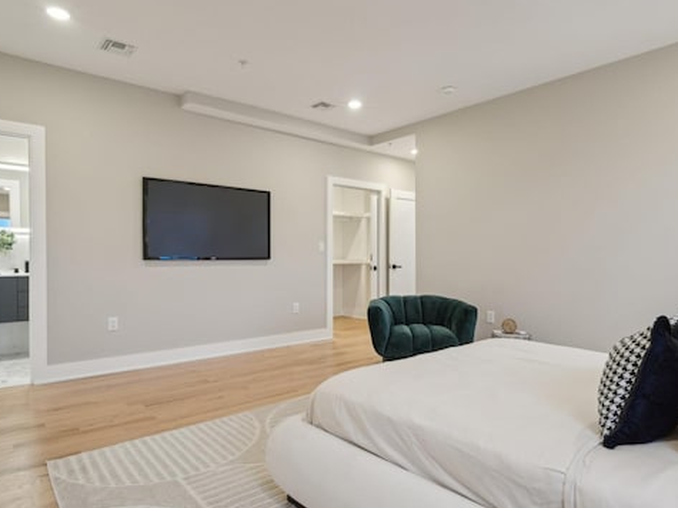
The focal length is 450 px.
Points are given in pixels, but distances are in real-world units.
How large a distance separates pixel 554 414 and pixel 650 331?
1.23 feet

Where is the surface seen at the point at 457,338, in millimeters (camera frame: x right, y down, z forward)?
(1029, 740, 3836)

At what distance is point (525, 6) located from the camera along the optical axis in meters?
2.84

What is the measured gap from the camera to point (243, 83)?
13.6 ft

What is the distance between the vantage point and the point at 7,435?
8.81 ft

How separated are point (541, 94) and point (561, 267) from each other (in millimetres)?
1599

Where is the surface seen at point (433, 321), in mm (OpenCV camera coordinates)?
(877, 634, 4116)

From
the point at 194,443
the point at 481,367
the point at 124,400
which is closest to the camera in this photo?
the point at 481,367

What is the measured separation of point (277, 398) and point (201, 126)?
294cm

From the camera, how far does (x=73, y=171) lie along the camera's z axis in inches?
154

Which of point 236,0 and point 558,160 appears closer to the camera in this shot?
point 236,0

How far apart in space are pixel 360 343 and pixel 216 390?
2273mm

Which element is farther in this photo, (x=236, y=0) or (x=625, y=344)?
(x=236, y=0)

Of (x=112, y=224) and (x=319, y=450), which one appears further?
(x=112, y=224)

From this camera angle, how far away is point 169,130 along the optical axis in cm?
447

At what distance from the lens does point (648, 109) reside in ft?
11.3

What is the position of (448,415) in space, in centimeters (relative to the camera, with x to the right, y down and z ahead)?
(36, 52, 142)

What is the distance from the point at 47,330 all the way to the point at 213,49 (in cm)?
269

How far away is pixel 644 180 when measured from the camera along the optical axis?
3462 mm

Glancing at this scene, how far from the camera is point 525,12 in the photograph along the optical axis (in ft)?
9.53

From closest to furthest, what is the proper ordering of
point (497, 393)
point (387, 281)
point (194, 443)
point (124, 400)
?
point (497, 393), point (194, 443), point (124, 400), point (387, 281)

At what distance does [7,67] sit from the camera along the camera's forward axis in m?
3.63

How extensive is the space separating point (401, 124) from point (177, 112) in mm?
2534
